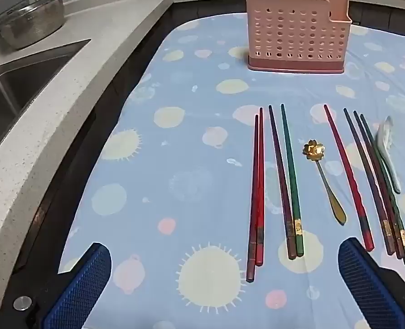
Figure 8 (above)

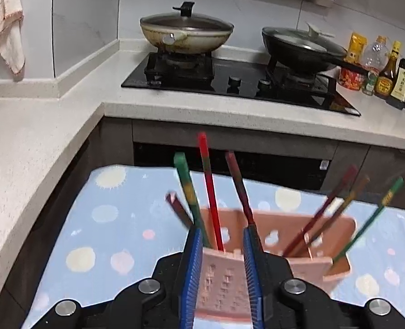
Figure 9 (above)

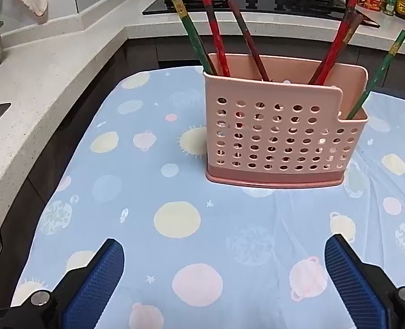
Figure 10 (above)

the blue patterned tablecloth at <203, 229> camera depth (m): 0.305
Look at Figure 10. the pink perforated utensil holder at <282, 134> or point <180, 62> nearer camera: pink perforated utensil holder at <282, 134>
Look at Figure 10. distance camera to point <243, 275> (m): 0.263
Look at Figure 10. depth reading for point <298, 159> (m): 0.314
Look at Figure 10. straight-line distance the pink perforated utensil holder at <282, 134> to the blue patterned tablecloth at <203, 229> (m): 0.135
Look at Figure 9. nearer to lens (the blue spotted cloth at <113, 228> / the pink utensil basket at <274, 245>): pink utensil basket
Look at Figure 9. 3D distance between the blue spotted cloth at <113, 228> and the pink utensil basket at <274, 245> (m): 0.251
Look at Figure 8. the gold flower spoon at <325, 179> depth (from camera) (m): 0.306
